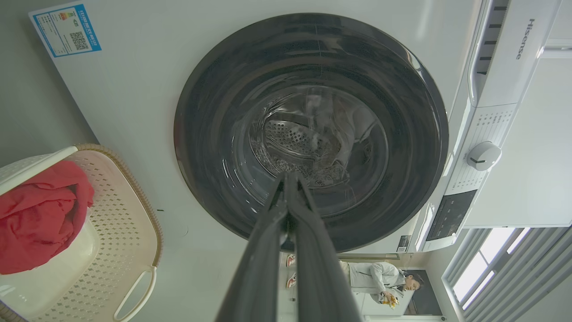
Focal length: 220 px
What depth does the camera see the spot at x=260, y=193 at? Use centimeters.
50.4 cm
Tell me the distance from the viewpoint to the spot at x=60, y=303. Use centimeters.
38.3 cm
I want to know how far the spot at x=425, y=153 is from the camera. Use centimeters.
35.4 cm
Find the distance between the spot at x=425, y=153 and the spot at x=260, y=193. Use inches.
13.2 in
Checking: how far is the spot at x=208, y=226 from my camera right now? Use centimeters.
55.2 cm
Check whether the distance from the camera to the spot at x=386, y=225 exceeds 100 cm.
No
